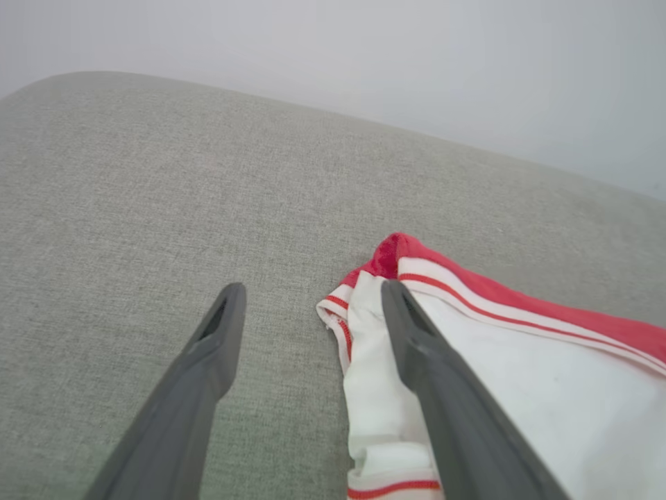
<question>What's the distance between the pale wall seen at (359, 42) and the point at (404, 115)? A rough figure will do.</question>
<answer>0.13 m</answer>
